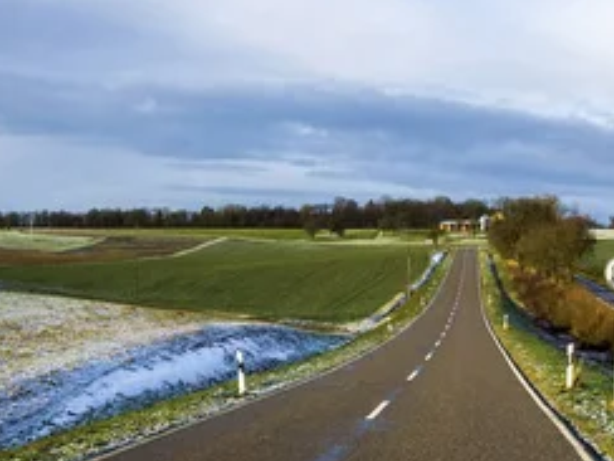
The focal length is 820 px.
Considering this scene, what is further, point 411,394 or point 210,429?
point 411,394

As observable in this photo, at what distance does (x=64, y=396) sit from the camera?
19.5 metres

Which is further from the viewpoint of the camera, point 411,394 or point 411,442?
point 411,394

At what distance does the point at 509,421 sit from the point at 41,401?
10.5 metres

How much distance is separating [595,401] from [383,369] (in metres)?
8.79

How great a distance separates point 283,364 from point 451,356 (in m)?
5.99

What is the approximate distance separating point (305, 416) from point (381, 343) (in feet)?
66.4

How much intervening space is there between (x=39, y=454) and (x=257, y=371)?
51.5ft

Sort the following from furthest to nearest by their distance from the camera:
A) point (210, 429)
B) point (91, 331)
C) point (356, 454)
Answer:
point (91, 331)
point (210, 429)
point (356, 454)

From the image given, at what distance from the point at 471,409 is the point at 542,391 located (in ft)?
11.8

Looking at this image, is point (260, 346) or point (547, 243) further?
point (547, 243)

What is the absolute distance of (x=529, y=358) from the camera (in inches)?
978

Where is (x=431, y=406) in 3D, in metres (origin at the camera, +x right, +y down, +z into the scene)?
(2.29, 3.23, 14.81)

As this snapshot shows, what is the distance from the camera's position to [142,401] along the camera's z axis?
20812mm

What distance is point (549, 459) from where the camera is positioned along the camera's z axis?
9.74 meters

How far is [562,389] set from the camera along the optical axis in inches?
670

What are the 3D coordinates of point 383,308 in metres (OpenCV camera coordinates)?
(6.07, 6.08, 63.23)

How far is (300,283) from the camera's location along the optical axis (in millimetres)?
80405

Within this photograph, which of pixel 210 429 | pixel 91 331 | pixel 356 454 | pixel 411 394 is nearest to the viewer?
pixel 356 454

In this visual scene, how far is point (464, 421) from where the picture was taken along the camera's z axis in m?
12.9

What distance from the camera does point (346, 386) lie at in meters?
18.9

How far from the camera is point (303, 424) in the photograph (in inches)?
518

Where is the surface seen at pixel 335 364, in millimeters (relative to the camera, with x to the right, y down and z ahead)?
(977, 4112, 25443)
